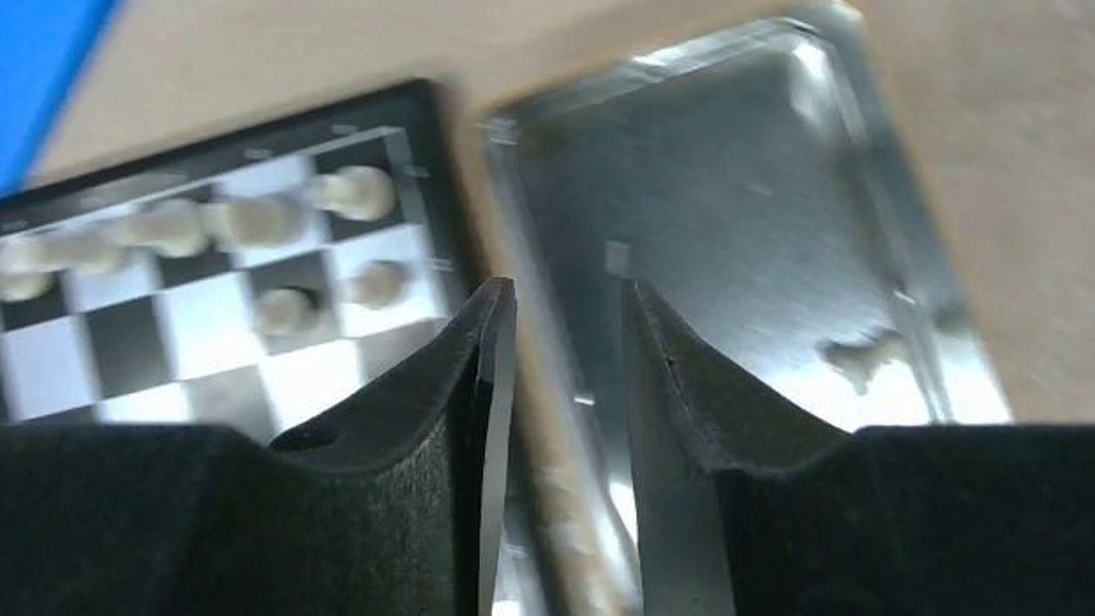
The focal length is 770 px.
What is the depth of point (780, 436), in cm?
7.4
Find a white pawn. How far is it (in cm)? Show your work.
Pixel: (350, 193)
Opposite edges: (309, 194), (395, 194)
Span in pixels = 395 − 309 = 86 px
True span ≈ 2.9 cm
Distance from the camera = focal length × true span / span in pixels = 770 × 2.9 / 86 = 26.0 cm
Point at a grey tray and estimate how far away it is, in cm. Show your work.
Pixel: (699, 172)
Opposite edges: (531, 334), (923, 203)
Span in pixels = √((923 − 531)² + (334 − 203)²) = 413 px
True span ≈ 13.6 cm
Distance from the camera = focal length × true span / span in pixels = 770 × 13.6 / 413 = 25.4 cm
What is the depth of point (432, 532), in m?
0.065
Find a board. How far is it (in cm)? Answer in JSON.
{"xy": [133, 348], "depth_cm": 26.2}
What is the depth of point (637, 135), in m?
0.258
